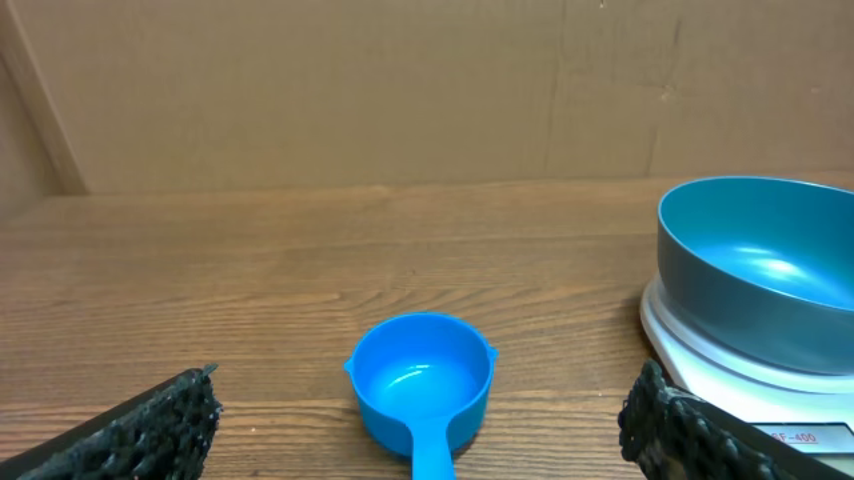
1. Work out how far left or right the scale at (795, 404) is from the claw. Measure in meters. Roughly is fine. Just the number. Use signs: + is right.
0.22
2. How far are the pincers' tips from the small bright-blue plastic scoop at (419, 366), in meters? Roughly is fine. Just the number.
0.22
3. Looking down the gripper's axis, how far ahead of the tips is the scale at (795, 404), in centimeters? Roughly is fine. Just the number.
12
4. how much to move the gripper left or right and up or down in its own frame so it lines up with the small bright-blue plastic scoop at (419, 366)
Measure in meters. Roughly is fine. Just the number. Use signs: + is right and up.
(-0.01, -0.14)
